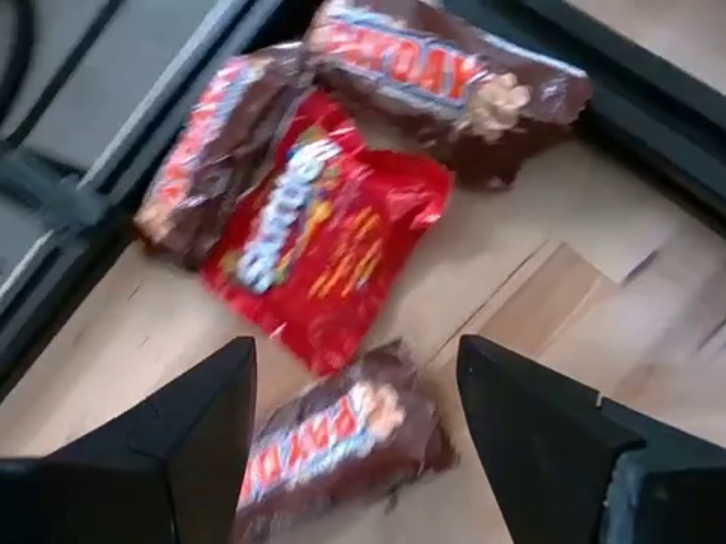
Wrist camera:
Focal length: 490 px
Distance from the claw tips to the red candy packet seen at <333, 218> is estimated at 6.1 cm.
